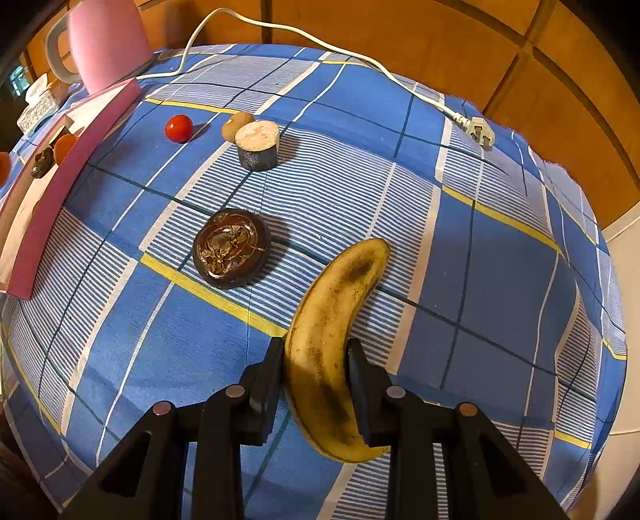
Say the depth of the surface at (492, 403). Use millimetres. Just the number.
120
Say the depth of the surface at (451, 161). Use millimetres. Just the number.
178
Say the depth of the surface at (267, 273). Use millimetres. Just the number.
138
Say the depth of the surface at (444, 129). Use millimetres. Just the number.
180
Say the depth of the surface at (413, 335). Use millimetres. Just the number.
133
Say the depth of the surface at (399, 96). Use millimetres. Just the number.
196
